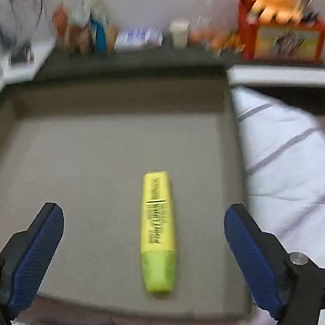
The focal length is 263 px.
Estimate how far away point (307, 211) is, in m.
0.20
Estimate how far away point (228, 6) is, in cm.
94.3
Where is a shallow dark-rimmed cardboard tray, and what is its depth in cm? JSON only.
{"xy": [236, 121], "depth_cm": 20.9}
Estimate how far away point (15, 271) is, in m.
0.07
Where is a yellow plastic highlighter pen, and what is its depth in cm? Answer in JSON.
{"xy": [158, 231], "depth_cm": 19.5}
